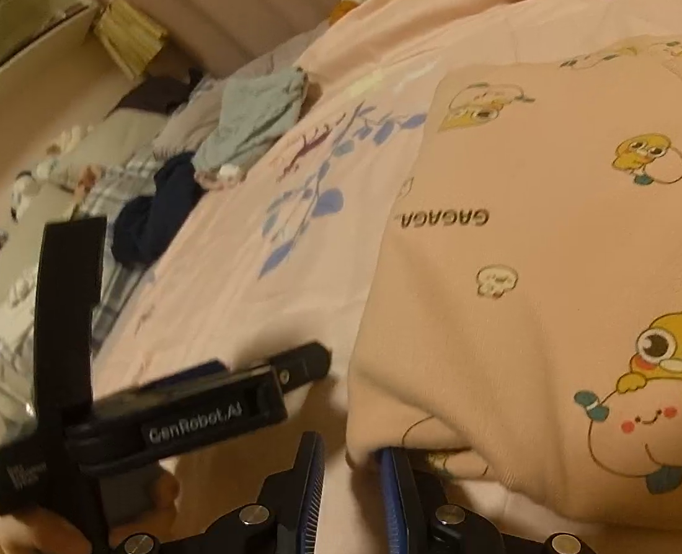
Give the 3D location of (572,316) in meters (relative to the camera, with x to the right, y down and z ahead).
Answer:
(0.061, 0.008, 0.087)

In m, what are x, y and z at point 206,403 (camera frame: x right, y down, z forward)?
(-0.047, 0.042, 0.120)

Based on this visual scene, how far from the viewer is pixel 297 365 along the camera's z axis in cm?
16.6

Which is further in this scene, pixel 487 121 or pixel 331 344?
pixel 331 344

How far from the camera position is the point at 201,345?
30.9cm

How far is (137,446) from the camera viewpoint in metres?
0.103

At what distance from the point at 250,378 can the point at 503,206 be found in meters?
0.106

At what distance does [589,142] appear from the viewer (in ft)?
0.372

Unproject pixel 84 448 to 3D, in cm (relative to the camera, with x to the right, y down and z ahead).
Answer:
(-8.6, 5.1, 9.5)

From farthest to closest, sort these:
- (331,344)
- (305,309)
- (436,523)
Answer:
1. (305,309)
2. (331,344)
3. (436,523)

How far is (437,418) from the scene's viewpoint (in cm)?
10.4

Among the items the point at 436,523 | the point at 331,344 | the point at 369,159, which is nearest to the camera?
the point at 436,523

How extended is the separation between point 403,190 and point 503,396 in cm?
9.5

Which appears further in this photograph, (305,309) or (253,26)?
(253,26)

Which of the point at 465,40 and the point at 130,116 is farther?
the point at 130,116

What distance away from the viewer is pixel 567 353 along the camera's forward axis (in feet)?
0.273

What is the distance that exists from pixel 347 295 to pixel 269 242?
0.535 ft

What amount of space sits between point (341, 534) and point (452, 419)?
0.064 meters

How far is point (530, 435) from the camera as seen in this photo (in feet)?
0.271

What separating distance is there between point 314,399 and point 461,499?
91mm

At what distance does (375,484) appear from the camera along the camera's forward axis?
0.398 feet

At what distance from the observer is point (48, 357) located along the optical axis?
0.340 feet

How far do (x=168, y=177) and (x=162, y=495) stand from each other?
2.479ft
